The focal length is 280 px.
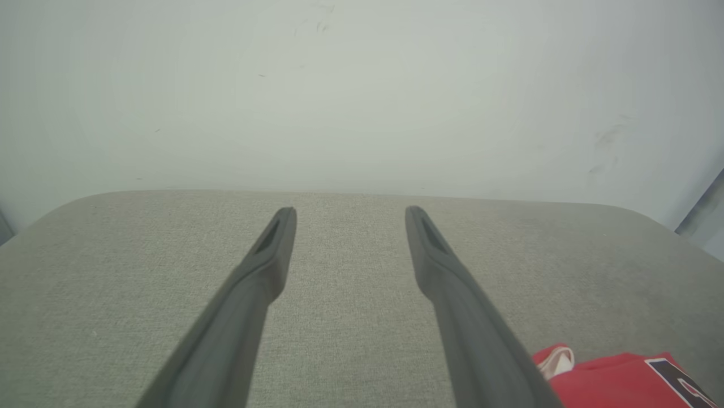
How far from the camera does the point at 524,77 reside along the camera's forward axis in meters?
0.586

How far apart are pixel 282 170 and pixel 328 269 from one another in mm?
366

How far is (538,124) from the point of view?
0.646 metres

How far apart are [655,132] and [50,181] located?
1467 mm

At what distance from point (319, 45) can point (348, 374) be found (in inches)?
20.09

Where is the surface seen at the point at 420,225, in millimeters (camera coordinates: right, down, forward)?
(20, 11, 91)

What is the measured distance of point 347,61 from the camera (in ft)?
1.727

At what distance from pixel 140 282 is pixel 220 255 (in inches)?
3.04

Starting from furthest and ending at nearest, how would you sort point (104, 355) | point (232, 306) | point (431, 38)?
point (431, 38), point (104, 355), point (232, 306)

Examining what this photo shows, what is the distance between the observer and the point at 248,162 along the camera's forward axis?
0.602 meters

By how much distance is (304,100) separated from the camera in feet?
1.811

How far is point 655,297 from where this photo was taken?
325mm

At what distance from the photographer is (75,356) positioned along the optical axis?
0.667 ft

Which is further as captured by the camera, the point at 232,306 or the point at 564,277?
the point at 564,277

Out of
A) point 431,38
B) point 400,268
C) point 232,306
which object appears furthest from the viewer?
point 431,38

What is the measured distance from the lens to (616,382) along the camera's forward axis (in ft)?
0.627

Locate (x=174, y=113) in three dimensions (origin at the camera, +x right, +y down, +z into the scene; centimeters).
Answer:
(-36.0, -15.5, 53.4)

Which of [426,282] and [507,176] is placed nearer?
[426,282]

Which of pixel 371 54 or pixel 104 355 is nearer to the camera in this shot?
pixel 104 355

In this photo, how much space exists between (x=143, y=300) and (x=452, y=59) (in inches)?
24.00

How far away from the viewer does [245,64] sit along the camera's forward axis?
1.664ft

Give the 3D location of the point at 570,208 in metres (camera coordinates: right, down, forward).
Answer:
(0.403, 0.030, 0.519)

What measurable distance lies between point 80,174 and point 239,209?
45.4 cm
